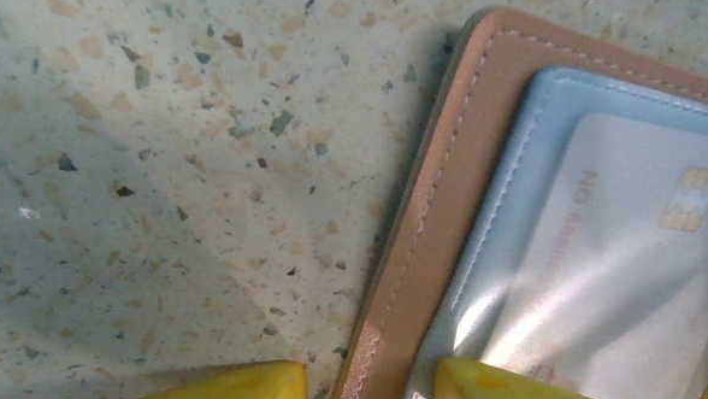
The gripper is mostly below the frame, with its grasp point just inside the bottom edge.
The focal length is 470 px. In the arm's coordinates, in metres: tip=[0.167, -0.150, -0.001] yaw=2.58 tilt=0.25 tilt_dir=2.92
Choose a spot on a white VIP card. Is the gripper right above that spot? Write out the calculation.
White VIP card: at (623, 311)
Spot straight below the gripper: (366, 380)
Error right in the picture ≈ 0.050 m
Error up in the picture ≈ 0.014 m
Picture right, in the arm's axes = (cos(yaw), sin(yaw)) = (cos(2.58), sin(2.58)) = (-0.846, 0.533)
Picture up, in the arm's axes = (-sin(yaw), cos(yaw)) = (-0.533, -0.846)
Move = error right * picture right + error up * picture up = 0.050 * (-0.846, 0.533) + 0.014 * (-0.533, -0.846) = (-0.050, 0.015) m
Goal = tip + move = (0.167, -0.150) + (-0.050, 0.015) = (0.117, -0.135) m
Distance to move = sqrt((-0.050)^2 + 0.015^2) = 0.052 m
Lined up (within 0.02 m)? 0.052 >= 0.02, so no
